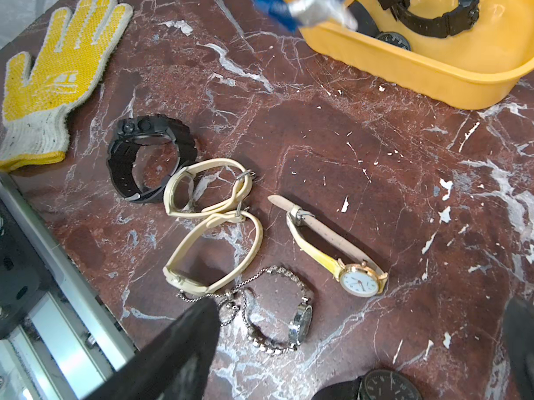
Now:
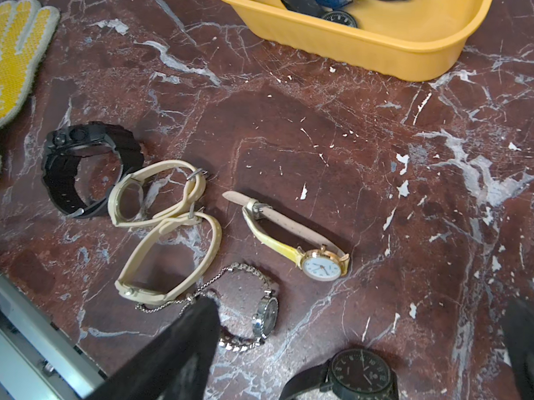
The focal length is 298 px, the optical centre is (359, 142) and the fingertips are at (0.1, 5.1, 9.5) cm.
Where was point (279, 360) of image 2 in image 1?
[308, 369]
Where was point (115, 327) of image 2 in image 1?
[155, 311]
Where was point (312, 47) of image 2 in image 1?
[364, 65]
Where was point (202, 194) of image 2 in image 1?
[248, 194]
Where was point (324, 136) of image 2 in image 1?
[369, 152]
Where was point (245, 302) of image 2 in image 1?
[279, 306]
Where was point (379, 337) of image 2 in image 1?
[410, 362]
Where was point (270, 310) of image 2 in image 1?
[305, 317]
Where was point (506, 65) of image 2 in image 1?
out of view
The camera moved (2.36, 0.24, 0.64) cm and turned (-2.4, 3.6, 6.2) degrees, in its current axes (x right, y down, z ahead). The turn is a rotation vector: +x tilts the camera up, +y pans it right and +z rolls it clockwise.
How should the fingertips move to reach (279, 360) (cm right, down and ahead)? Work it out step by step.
Same point in image 1: (308, 369)
Lens distortion: small
With the camera's turn undone = (308, 369) rotated by (2.4, -3.6, -6.2) degrees = (314, 357)
Shift in x = 314 - 279 = 35 px
Pixels from centre = 314 - 359 = -45 px
Depth = (focal length × move right - pixels from centre × move ahead) / shift = (298 × 2.36 - (-45) × 0.64) / 35 = (703.28 - (-28.8)) / 35 = 732.08 / 35 = 20.9 cm
Right of the camera ≈ -5.6 cm
Down from the camera ≈ 14.3 cm
Offset = (right, down, depth) - fingertips = (-5.6, 14.3, 20.9) - (0.1, 5.1, 9.5) = (-5.7, 9.2, 11.4) cm
Between the fingers? no
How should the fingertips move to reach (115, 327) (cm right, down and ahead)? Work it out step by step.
Same point in image 1: (155, 311)
Lens distortion: small
With the camera's turn undone = (155, 311) rotated by (2.4, -3.6, -6.2) degrees = (151, 324)
Shift in x = 151 - 115 = 36 px
Pixels from centre = 151 - 359 = -208 px
Depth = (focal length × move right - pixels from centre × move ahead) / shift = (298 × 2.36 - (-208) × 0.64) / 36 = (703.28 - (-133.12)) / 36 = 836.4 / 36 = 23.2 cm
Right of the camera ≈ -19.1 cm
Down from the camera ≈ 13.5 cm
Offset = (right, down, depth) - fingertips = (-19.1, 13.5, 23.2) - (0.1, 5.1, 9.5) = (-19.2, 8.4, 13.7) cm
Between the fingers? no
